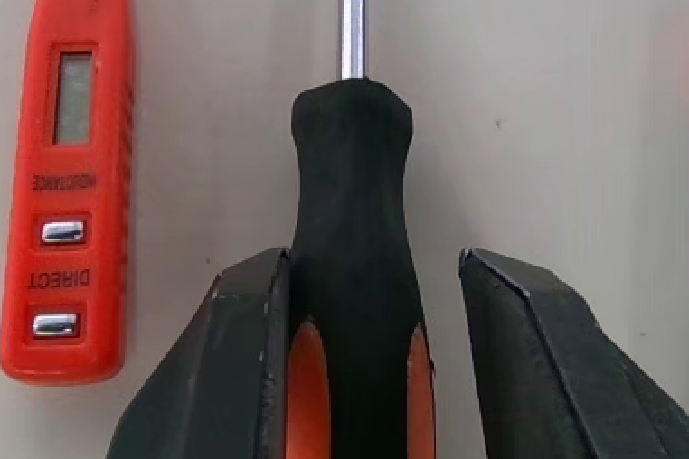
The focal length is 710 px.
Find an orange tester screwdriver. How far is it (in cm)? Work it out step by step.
Pixel: (64, 299)
Opposite edges: (23, 90), (132, 95)
Size in the image = sqrt((132 - 23)**2 + (95 - 90)**2) = 109 px
True size ~ 1.6 cm
Distance = focal length * true size / size in the image = 710 * 1.6 / 109 = 10.4 cm
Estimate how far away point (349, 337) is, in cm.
8.9
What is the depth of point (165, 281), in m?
0.111
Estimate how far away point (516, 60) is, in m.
0.128
